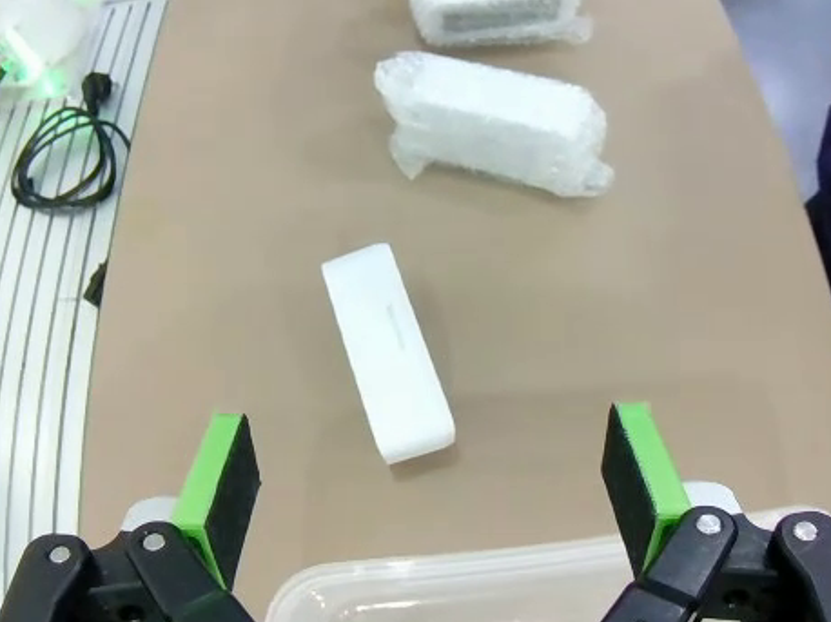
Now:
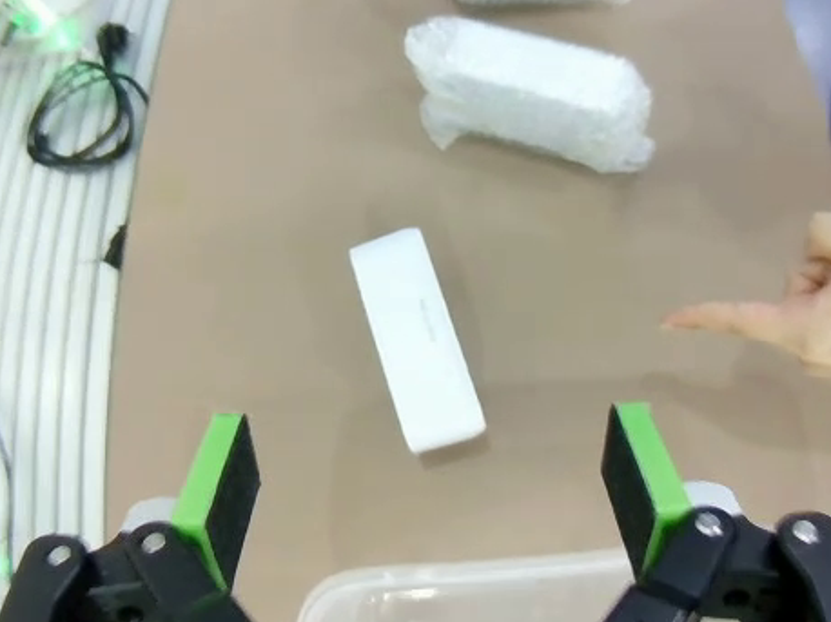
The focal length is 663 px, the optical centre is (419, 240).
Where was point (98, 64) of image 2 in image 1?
[83, 110]
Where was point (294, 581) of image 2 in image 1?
[267, 596]
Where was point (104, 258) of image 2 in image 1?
[84, 296]
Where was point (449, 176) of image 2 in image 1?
[417, 204]
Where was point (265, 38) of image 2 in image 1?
[244, 80]
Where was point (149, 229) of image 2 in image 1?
[129, 256]
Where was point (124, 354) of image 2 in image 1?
[101, 374]
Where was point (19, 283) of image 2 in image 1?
[0, 319]
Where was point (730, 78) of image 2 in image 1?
[687, 108]
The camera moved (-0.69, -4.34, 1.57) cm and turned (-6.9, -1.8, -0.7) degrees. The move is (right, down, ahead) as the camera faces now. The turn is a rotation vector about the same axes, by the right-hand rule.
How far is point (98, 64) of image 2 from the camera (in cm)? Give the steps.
Match in image 1: (83, 110)
Lens distortion: too large to triangulate
Estimated depth ≈ 70.6 cm
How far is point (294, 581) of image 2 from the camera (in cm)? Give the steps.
Match in image 1: (267, 596)
Lens distortion: too large to triangulate
Estimated depth ≈ 40.4 cm
